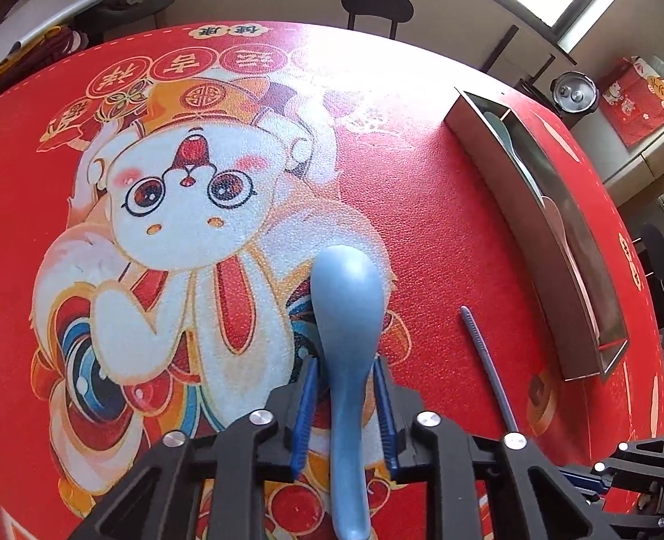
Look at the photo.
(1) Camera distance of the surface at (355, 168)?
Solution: Around 18.8 centimetres
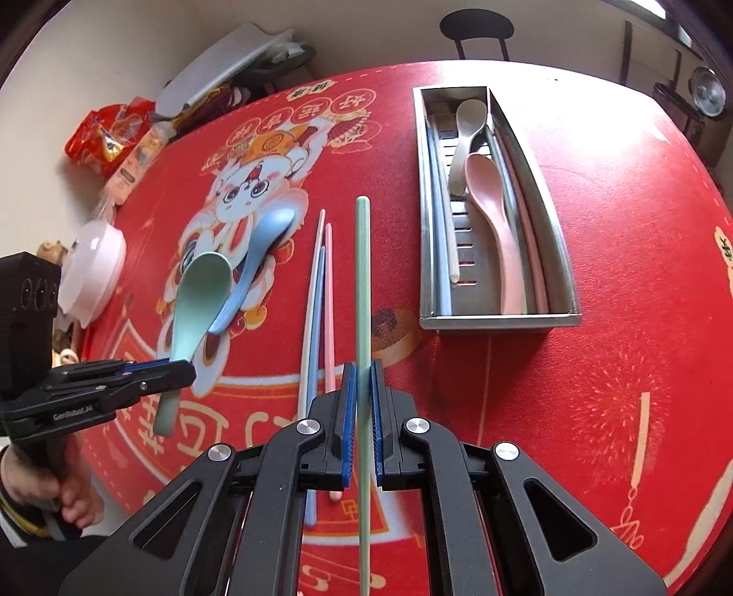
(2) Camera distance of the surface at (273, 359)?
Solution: Around 22.1 centimetres
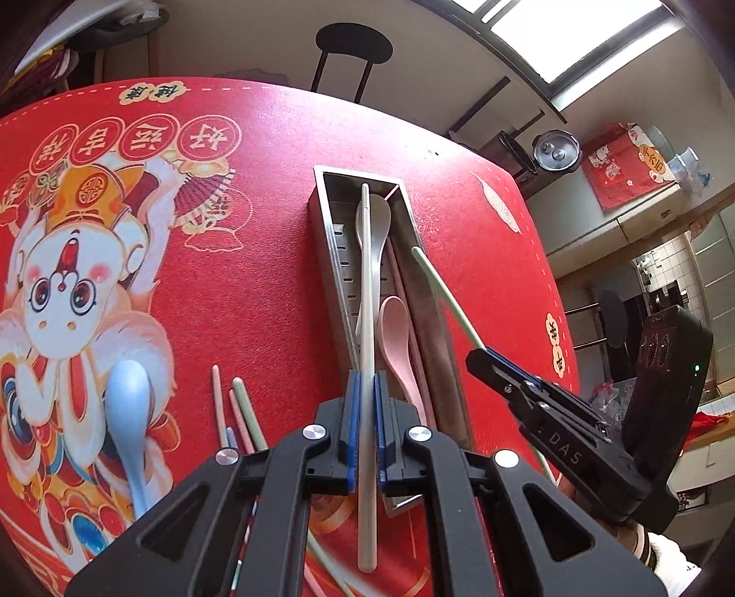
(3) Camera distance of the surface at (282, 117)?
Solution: Around 28.1 centimetres
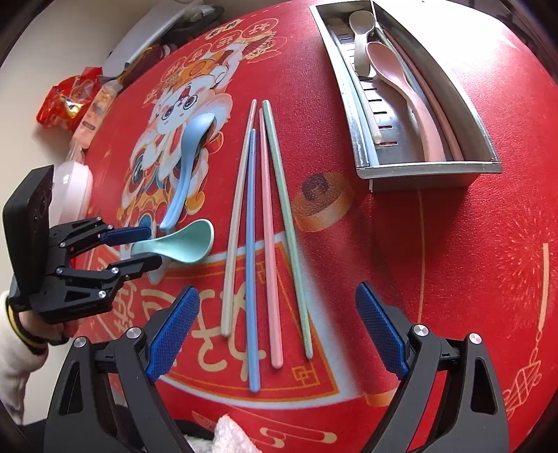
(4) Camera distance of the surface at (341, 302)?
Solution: Around 13.1 centimetres
